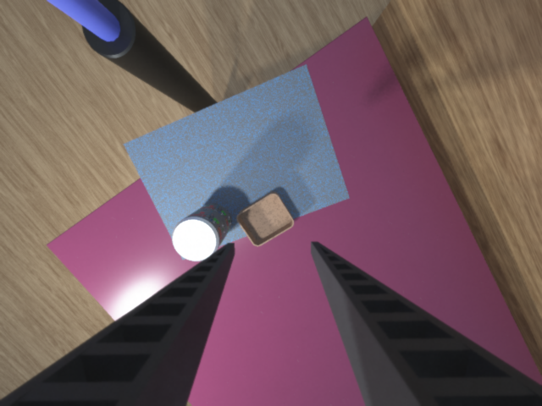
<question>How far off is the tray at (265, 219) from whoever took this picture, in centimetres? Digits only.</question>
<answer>42.2</answer>
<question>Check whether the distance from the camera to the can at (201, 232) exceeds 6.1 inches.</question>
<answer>Yes</answer>
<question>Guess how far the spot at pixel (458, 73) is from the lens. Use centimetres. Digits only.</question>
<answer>35.0</answer>
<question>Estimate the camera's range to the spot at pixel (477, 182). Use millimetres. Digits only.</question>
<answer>442</answer>
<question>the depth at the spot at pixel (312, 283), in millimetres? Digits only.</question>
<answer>454</answer>
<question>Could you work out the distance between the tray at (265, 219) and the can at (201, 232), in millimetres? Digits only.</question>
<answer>142</answer>
